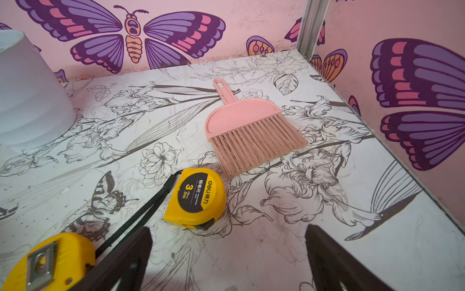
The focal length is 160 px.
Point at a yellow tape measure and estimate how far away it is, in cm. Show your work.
Position in the image: (197, 201)
Edge pixels: (174, 190), (224, 208)
Span in the image = sqrt((224 - 174)^2 + (208 - 190)^2) = 53 px
True span: about 5.4 cm
Distance from the camera = focal length * true span / span in the image = 160 * 5.4 / 53 = 16.3 cm
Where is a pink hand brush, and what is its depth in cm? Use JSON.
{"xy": [251, 135], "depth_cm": 22.5}
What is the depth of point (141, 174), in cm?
21.0
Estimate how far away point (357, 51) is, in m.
0.28
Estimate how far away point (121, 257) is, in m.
0.07
